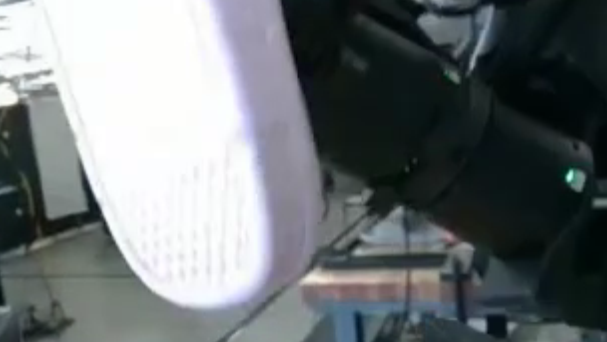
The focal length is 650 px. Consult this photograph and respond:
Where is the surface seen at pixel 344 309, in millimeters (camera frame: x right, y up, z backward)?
(90, -319, -1520)

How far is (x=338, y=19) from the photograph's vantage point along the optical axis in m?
0.232

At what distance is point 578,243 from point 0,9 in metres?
5.299

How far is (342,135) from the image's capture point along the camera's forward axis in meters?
0.240

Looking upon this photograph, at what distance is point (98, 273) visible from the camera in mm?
5136

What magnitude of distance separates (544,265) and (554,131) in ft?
0.172

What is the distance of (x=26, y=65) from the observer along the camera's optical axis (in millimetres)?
4893

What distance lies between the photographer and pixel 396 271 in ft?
5.072

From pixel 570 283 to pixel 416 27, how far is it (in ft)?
0.392

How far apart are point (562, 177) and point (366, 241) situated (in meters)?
1.623

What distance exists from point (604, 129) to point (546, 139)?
0.022 m

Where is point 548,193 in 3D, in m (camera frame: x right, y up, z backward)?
(0.089, -0.009, -0.263)

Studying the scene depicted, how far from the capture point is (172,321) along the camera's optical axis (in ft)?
13.290

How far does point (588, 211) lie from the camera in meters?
0.270

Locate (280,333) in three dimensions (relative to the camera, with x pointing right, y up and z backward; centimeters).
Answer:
(-13.4, -92.2, -367.6)

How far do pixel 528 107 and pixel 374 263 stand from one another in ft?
4.552

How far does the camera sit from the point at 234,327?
3.861 m

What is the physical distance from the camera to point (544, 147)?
0.855 ft
